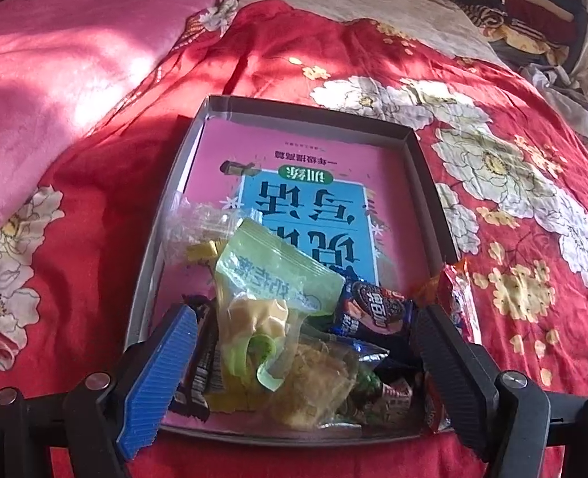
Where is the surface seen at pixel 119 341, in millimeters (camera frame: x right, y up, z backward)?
(-115, -69, -207)

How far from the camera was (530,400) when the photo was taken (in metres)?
0.06

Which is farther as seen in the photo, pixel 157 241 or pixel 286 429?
pixel 157 241

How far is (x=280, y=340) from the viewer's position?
7.17 inches

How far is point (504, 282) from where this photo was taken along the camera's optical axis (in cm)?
28.6

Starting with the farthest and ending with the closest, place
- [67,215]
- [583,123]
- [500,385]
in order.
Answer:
1. [583,123]
2. [67,215]
3. [500,385]

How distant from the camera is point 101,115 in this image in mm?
319

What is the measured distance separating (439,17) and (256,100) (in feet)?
3.03

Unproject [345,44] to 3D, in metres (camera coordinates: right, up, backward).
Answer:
(0.091, 0.354, -0.569)

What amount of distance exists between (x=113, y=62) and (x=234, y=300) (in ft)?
1.05

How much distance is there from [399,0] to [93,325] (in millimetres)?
1218

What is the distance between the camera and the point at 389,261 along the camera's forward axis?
11.07 inches

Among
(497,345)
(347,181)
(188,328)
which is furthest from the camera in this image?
(347,181)

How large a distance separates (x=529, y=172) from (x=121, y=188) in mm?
476

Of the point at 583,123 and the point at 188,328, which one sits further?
the point at 583,123

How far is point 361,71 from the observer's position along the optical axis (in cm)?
48.8

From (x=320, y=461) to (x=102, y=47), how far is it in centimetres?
44.0

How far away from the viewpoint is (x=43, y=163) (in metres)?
0.26

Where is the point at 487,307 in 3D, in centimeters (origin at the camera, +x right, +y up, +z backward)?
(16.5, -6.1, -26.7)

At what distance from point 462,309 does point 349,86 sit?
14.25 inches

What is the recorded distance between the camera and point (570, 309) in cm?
27.3

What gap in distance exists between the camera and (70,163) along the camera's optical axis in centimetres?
27.7
